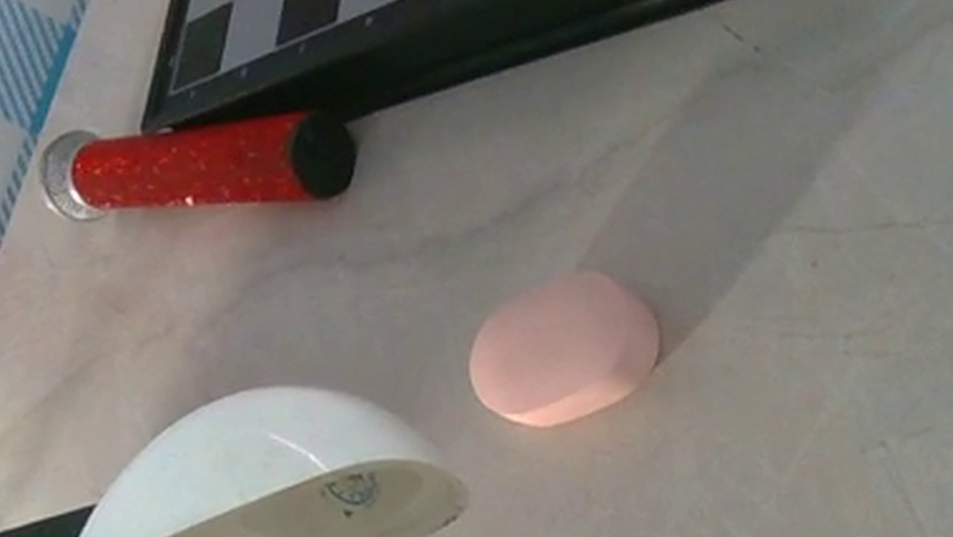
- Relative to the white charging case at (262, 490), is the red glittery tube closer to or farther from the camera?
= farther
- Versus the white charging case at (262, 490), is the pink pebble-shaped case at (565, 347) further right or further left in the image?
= right
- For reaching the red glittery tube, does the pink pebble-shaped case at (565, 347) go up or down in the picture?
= up
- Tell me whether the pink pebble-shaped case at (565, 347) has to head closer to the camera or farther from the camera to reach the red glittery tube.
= farther
